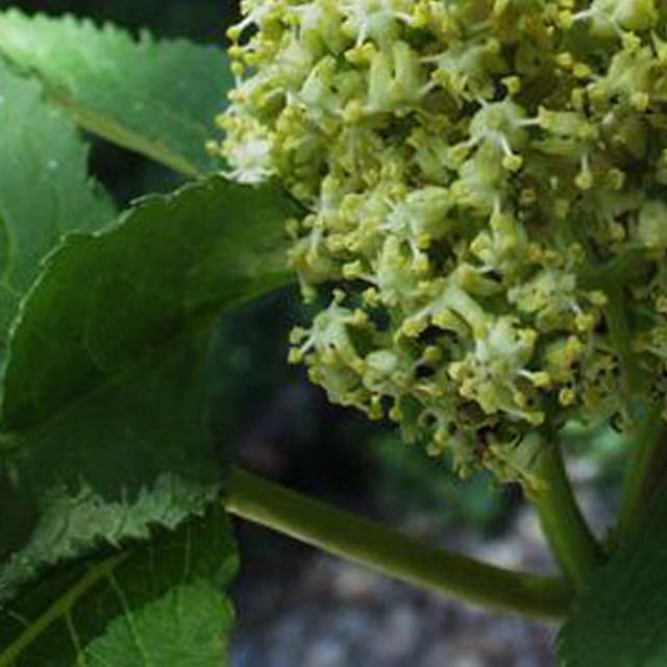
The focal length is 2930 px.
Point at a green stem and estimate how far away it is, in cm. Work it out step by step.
Location: (393, 549)
Edge pixels: (225, 490), (568, 612)
Size in the image = √((568 − 225)² + (612 − 490)²) = 364 px
True size ≈ 2.5 cm
Depth = focal length × true size / size in the image = 2930 × 2.5 / 364 = 20.1 cm
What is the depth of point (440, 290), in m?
0.185
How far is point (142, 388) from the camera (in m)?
0.196
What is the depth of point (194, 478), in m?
0.195
